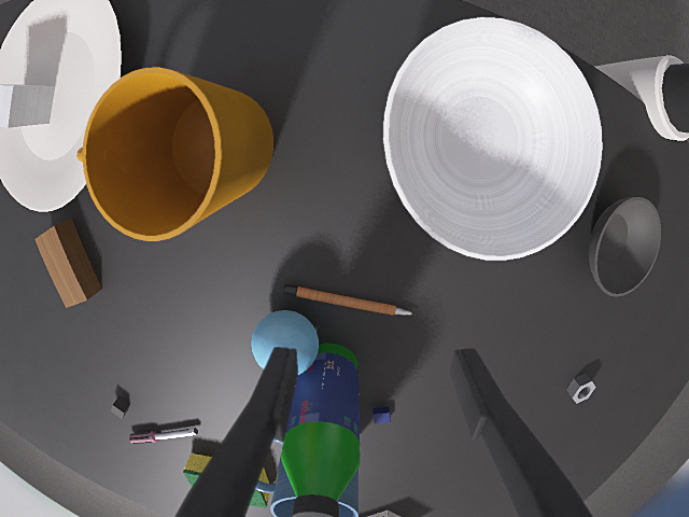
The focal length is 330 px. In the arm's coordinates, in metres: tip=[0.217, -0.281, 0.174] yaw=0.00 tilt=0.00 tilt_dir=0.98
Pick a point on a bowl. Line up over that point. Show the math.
Bowl: at (492, 138)
Going straight down, the gripper lands at: (362, 232)
Error right in the picture ≈ 0.100 m
Error up in the picture ≈ 0.081 m
Picture right, in the arm's axes = (cos(yaw), sin(yaw)) = (cos(0.00), sin(0.00)) = (1.000, 0.000)
Picture up, in the arm's axes = (-sin(yaw), cos(yaw)) = (0.000, 1.000)
Move = error right × picture right + error up × picture up = 0.100 × (1.000, 0.000) + 0.081 × (0.000, 1.000) = (0.100, 0.081) m
Goal = tip + move = (0.217, -0.281) + (0.100, 0.081) = (0.317, -0.200) m
Length of the move = √(0.100² + 0.081²) = 0.129 m
Lined up before moving (within 0.02 m)? 0.129 ≥ 0.02, so no
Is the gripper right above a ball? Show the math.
Ball: at (286, 335)
Going straight down, the gripper lands at: (362, 232)
Error right in the picture ≈ -0.056 m
Error up in the picture ≈ -0.069 m
Picture right, in the arm's axes = (cos(yaw), sin(yaw)) = (cos(0.00), sin(0.00)) = (1.000, 0.000)
Picture up, in the arm's axes = (-sin(yaw), cos(yaw)) = (0.000, 1.000)
Move = error right × picture right + error up × picture up = -0.056 × (1.000, 0.000) + (-0.069) × (0.000, 1.000) = (-0.056, -0.069) m
Goal = tip + move = (0.217, -0.281) + (-0.056, -0.069) = (0.161, -0.350) m
Length of the move = √((-0.056)² + (-0.069)²) = 0.089 m
Lined up (within 0.02 m)? 0.089 ≥ 0.02, so no
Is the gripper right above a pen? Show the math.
Pen: at (343, 301)
Going straight down, the gripper lands at: (362, 232)
Error right in the picture ≈ -0.014 m
Error up in the picture ≈ -0.058 m
Picture right, in the arm's axes = (cos(yaw), sin(yaw)) = (cos(0.00), sin(0.00)) = (1.000, 0.000)
Picture up, in the arm's axes = (-sin(yaw), cos(yaw)) = (0.000, 1.000)
Move = error right × picture right + error up × picture up = -0.014 × (1.000, 0.000) + (-0.058) × (0.000, 1.000) = (-0.014, -0.058) m
Goal = tip + move = (0.217, -0.281) + (-0.014, -0.058) = (0.203, -0.339) m
Length of the move = √((-0.014)² + (-0.058)²) = 0.060 m
Lined up (within 0.02 m)? 0.060 ≥ 0.02, so no
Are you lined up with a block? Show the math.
Block: at (381, 415)
Going straight down, the gripper lands at: (362, 232)
Error right in the picture ≈ 0.028 m
Error up in the picture ≈ -0.196 m
Picture right, in the arm's axes = (cos(yaw), sin(yaw)) = (cos(0.00), sin(0.00)) = (1.000, 0.000)
Picture up, in the arm's axes = (-sin(yaw), cos(yaw)) = (0.000, 1.000)
Move = error right × picture right + error up × picture up = 0.028 × (1.000, 0.000) + (-0.196) × (0.000, 1.000) = (0.028, -0.196) m
Goal = tip + move = (0.217, -0.281) + (0.028, -0.196) = (0.245, -0.477) m
Length of the move = √(0.028² + (-0.196)²) = 0.198 m
Lined up (within 0.02 m)? 0.198 ≥ 0.02, so no
